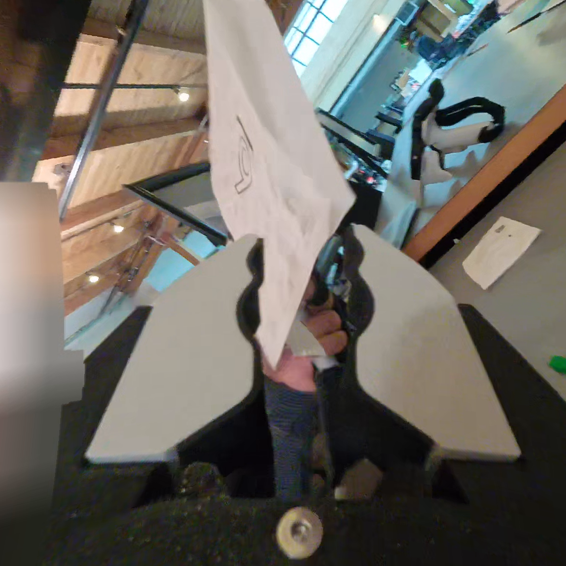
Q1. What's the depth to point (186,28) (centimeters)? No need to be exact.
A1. Close to 458 cm.

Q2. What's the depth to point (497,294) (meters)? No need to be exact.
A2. That's 0.36 m.

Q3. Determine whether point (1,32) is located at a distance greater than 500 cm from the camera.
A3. no

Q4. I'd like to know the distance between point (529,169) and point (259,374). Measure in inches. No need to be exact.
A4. Just about 22 in.

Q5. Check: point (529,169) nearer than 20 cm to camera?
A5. no

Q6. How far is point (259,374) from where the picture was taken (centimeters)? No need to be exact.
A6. Maybe 8 cm.

